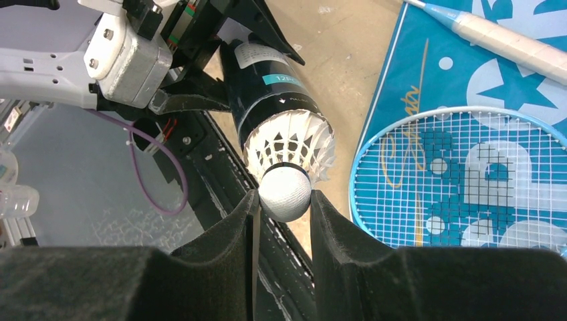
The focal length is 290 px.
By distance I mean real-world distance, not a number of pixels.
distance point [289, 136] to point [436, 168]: 25.3 centimetres
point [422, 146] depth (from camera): 35.7 centimetres
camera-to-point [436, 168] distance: 35.0 centimetres
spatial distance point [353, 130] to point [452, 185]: 14.3 centimetres
